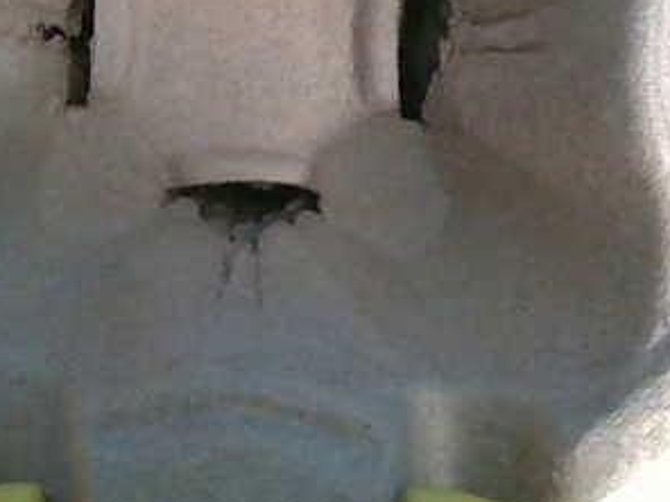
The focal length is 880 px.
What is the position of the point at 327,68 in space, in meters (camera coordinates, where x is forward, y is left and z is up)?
(0.128, 0.001, 0.026)

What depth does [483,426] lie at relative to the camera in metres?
0.099

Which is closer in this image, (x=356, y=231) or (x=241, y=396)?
(x=241, y=396)

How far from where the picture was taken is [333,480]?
89 mm

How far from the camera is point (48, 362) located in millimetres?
93

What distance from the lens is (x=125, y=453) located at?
8.7 centimetres

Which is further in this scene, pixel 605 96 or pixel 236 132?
pixel 236 132

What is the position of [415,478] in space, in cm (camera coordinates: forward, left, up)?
(9.5, -0.8, -2.3)

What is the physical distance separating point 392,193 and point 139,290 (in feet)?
0.124

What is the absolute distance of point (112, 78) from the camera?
121 mm

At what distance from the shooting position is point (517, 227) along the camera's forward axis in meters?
0.109

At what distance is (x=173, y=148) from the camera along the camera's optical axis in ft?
0.405

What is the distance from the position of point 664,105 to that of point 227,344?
5.0cm

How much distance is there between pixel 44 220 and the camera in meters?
0.109

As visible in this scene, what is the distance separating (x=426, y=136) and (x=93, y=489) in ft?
0.218

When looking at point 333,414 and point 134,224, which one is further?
point 134,224

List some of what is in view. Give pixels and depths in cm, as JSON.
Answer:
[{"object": "moulded brown pulp cup tray", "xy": [254, 186], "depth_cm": 12.8}]

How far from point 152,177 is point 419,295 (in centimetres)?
4.1
